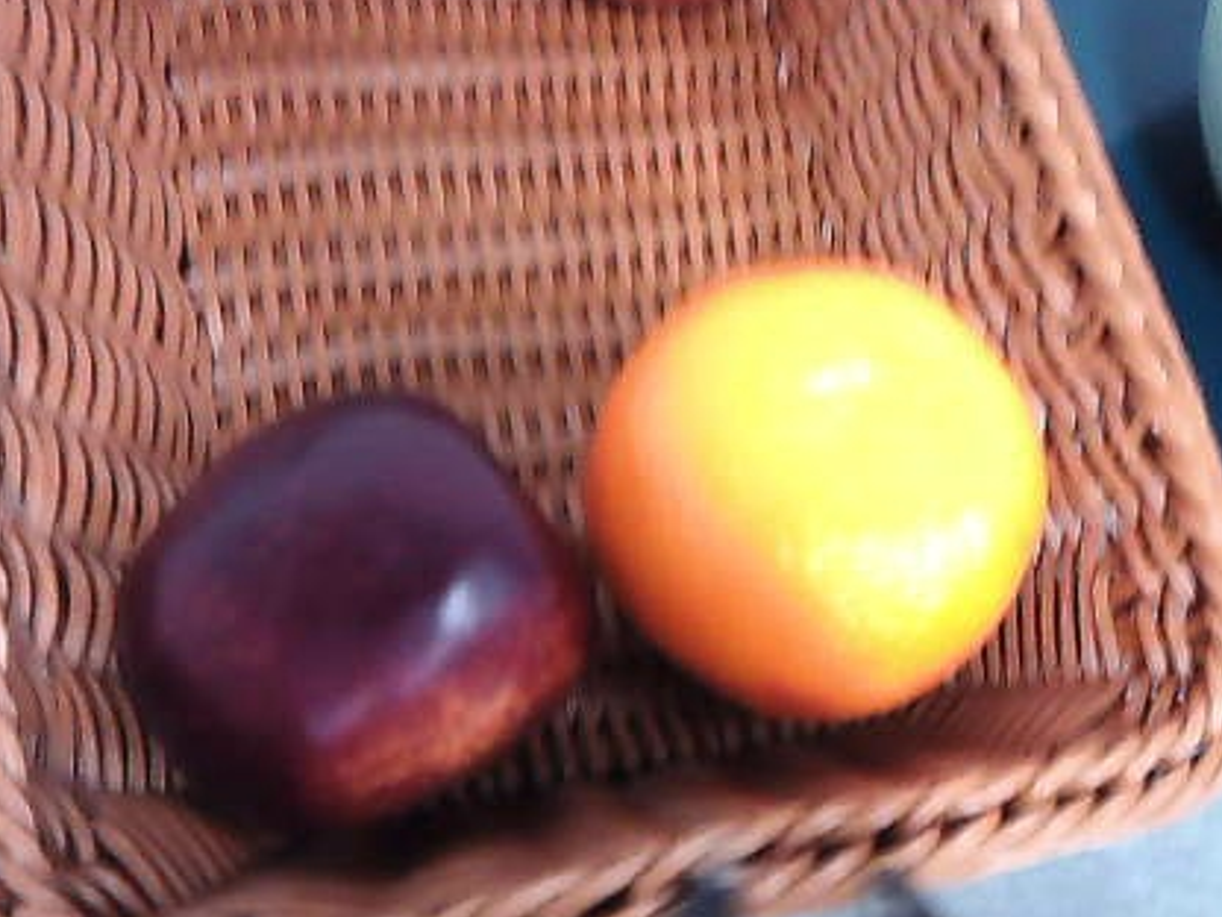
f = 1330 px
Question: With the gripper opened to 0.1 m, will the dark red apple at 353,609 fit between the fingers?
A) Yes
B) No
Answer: A

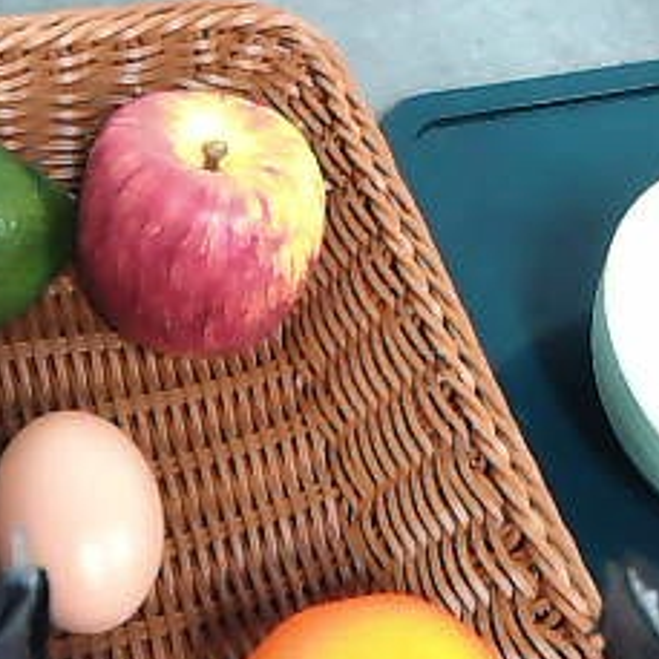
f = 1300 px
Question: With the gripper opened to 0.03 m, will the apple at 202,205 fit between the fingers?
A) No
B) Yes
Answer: A

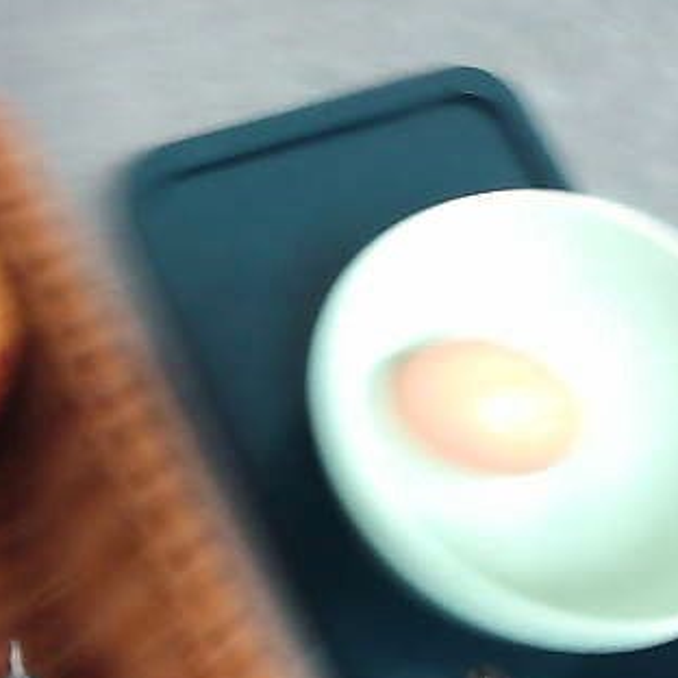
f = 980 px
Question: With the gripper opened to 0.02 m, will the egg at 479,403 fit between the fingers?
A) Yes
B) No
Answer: B

